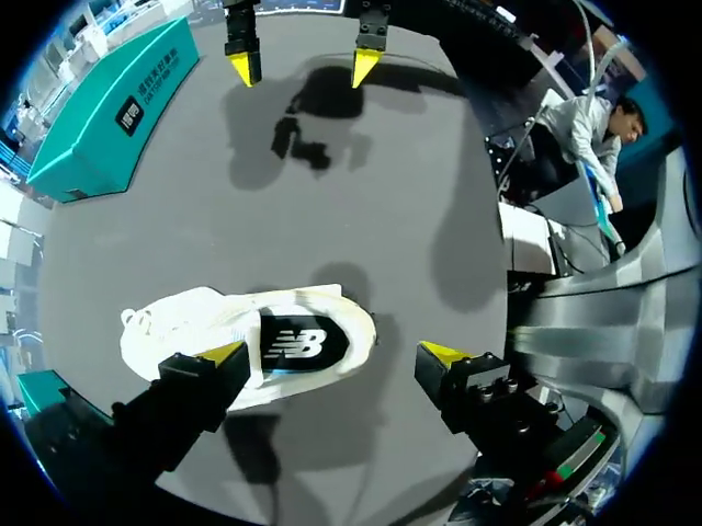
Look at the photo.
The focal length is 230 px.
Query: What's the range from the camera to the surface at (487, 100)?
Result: 1425 millimetres
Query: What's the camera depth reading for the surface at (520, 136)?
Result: 1245 millimetres
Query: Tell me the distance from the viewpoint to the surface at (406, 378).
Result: 254 millimetres
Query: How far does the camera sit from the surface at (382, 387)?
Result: 249 millimetres
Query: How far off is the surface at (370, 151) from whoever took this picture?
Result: 298 millimetres
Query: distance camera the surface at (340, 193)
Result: 281 millimetres
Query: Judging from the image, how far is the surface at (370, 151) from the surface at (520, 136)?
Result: 1884 millimetres
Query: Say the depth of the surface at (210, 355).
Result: 77 millimetres
